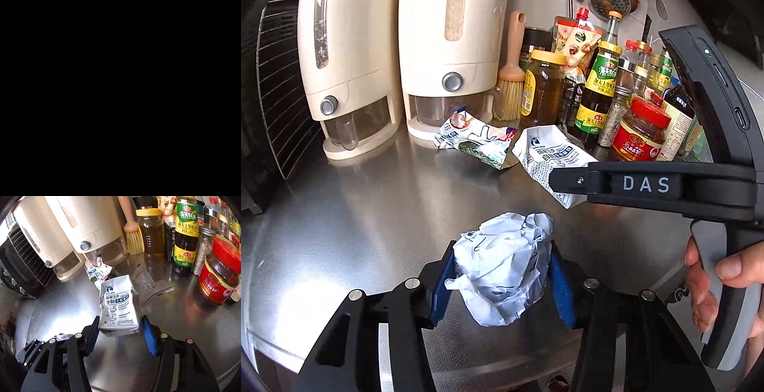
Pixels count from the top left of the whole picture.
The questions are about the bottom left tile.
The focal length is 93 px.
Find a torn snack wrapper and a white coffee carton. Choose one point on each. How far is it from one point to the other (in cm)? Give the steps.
Torn snack wrapper: pixel (97, 271), depth ≈ 21.5 cm
White coffee carton: pixel (117, 304), depth ≈ 11.8 cm
Gap across the image ≈ 8.6 cm
Depth gap = 21.5 − 11.8 = 9.7 cm
Distance = √(gap across the image² + depth gap²) = √(8.6² + 9.7²) = 13.0 cm
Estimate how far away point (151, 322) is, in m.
0.144
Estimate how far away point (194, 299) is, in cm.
13.8
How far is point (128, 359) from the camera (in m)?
0.118
